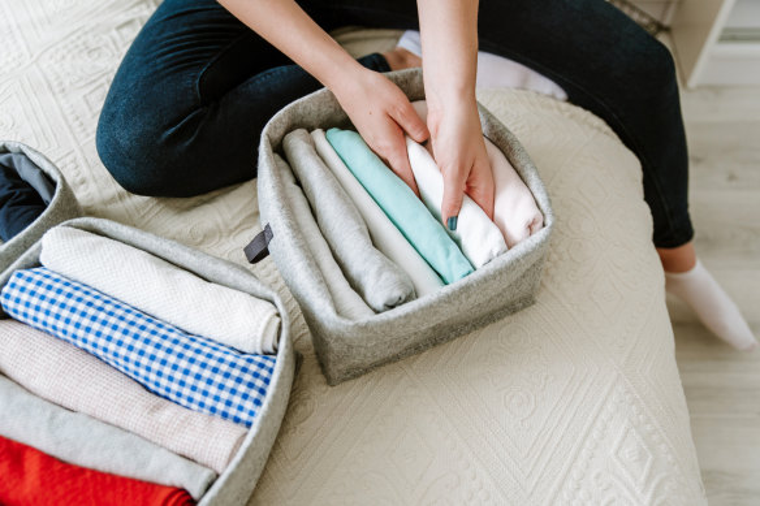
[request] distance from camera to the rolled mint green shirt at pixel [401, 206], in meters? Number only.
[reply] 0.921
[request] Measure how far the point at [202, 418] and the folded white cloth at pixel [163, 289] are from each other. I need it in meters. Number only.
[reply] 0.145
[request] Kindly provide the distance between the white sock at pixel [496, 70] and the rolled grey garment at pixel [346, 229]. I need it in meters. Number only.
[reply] 0.449
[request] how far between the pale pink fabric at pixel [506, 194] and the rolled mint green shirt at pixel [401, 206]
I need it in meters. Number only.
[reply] 0.115
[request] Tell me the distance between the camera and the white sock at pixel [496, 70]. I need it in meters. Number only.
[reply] 1.218
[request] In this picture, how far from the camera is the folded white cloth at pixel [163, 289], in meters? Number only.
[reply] 0.874
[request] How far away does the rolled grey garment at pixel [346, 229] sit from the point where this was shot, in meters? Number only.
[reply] 0.895
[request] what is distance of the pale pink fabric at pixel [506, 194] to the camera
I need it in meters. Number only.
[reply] 0.917
